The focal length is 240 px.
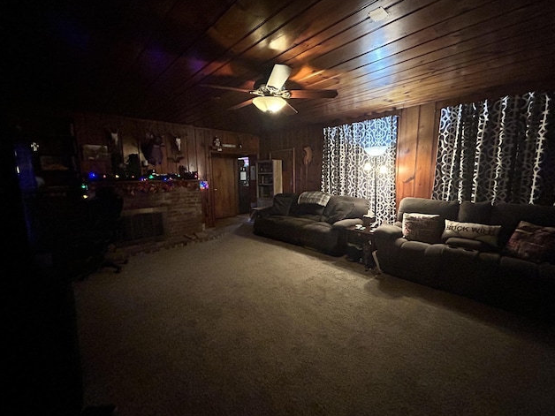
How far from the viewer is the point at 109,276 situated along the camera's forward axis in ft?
10.0

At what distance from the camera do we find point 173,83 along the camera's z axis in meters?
2.72

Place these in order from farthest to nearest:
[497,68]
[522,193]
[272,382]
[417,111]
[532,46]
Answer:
[417,111], [522,193], [497,68], [532,46], [272,382]

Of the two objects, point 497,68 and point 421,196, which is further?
point 421,196

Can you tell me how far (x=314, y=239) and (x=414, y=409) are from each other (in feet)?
8.77

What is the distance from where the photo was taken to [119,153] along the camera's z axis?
4.28 meters

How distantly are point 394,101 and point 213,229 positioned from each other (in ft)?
14.1

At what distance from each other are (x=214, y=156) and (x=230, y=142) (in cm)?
67

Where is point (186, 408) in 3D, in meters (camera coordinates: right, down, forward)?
(-0.50, 1.12, 1.34)

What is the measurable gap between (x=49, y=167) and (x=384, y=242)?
494cm

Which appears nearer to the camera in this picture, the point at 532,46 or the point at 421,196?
the point at 532,46

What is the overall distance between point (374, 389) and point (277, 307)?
3.45 feet

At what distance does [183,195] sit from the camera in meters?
4.79

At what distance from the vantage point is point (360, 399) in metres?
1.37

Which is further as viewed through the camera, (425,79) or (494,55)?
(425,79)

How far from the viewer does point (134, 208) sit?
424 cm

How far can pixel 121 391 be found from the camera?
1450 mm

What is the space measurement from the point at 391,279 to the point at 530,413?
64.1 inches

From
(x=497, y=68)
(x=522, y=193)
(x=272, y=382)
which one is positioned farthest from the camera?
(x=522, y=193)

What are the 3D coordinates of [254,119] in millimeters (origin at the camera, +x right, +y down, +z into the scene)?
(-432, -1702, 4587)

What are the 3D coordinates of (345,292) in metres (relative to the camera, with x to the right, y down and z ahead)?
(0.74, 0.91, 2.57)

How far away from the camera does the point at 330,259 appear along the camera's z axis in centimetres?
361

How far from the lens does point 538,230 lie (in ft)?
7.68
